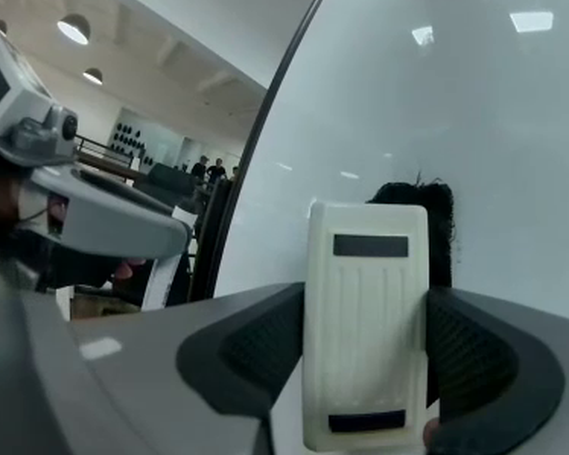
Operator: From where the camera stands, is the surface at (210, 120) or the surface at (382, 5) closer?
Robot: The surface at (382, 5).
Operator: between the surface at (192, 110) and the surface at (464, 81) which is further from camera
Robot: The surface at (192, 110).
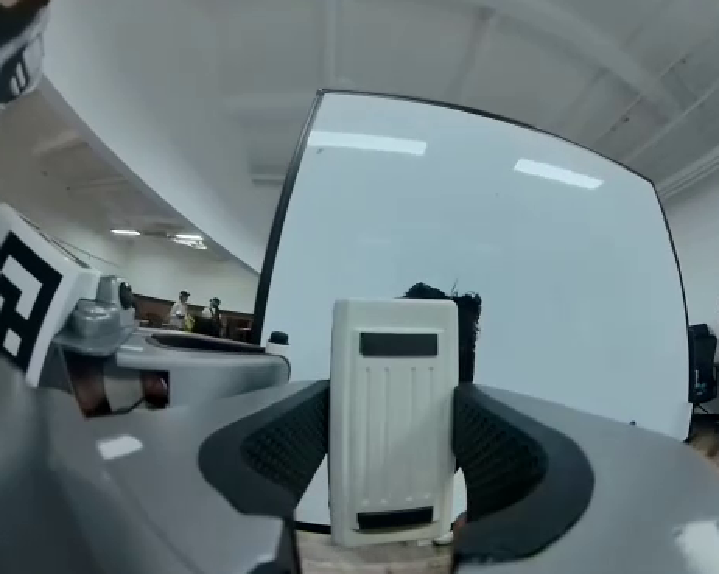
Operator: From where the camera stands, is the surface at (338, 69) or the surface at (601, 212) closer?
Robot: The surface at (601, 212).
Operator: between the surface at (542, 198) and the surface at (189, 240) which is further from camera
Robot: The surface at (189, 240).
